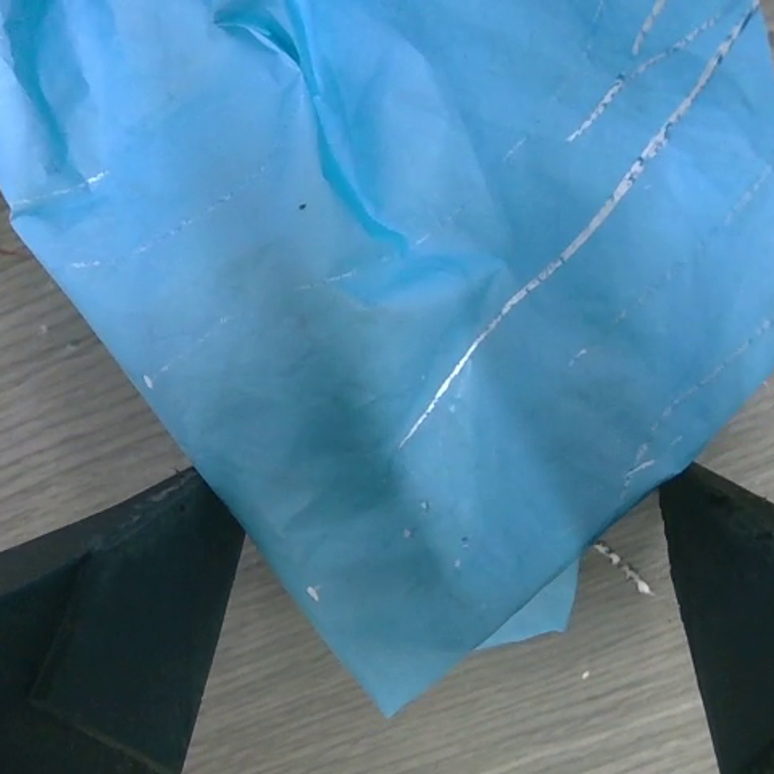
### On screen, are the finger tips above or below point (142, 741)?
above

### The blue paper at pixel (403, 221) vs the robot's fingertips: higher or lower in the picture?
higher

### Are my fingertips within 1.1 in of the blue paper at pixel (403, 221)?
no

